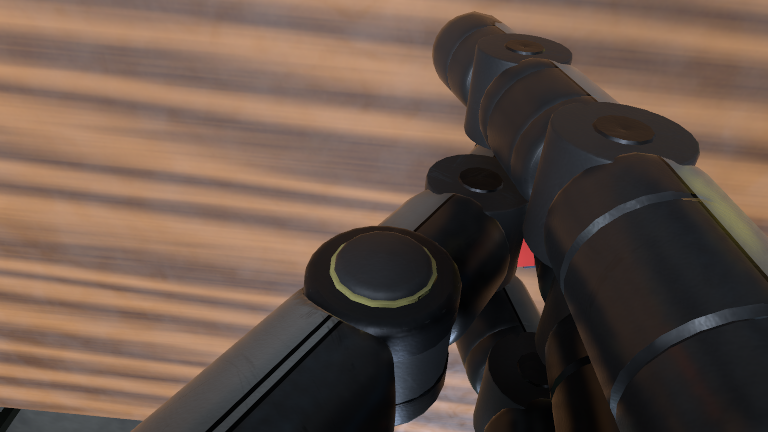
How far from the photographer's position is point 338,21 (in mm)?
423

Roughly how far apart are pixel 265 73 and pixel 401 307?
1.310 feet

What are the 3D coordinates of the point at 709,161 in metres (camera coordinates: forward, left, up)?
(0.475, -0.287, 0.048)

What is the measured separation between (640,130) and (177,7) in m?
0.422

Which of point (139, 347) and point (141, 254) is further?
point (139, 347)

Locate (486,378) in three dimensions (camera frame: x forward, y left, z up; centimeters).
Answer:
(12.4, -2.4, -3.7)

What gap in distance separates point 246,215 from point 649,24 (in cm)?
39.4

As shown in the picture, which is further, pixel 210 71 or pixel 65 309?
pixel 65 309

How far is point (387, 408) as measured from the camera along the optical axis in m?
0.084

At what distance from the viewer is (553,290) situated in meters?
0.109

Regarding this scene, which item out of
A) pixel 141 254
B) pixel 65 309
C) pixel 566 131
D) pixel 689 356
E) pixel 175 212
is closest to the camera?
pixel 689 356

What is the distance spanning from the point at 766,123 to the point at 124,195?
0.589 meters

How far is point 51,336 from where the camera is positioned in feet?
2.225

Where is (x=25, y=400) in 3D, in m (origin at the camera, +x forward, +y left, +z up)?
(0.768, 0.512, -0.263)

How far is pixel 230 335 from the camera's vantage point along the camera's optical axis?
656 millimetres

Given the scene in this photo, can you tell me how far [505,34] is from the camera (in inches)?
5.01

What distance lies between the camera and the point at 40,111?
0.487 meters

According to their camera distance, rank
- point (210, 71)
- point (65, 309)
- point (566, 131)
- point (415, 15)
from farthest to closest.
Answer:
point (65, 309) → point (210, 71) → point (415, 15) → point (566, 131)

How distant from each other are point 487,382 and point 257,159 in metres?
0.416

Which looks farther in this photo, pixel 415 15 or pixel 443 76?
pixel 415 15

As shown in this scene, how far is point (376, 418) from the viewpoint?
0.268 ft

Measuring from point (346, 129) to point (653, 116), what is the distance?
399 mm

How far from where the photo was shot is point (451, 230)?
0.361 ft
